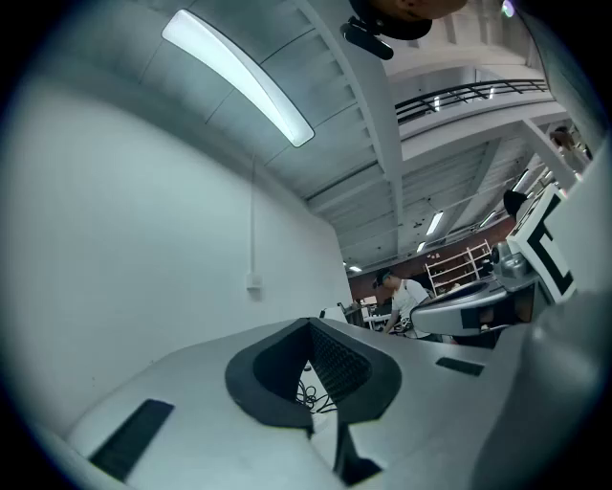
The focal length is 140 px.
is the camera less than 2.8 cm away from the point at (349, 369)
no
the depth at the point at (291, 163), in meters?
Roughly 1.461 m.
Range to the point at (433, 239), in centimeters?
Its depth is about 361.5 cm.
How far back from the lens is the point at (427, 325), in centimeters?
The point at (427, 325) sits about 10.6 cm away.
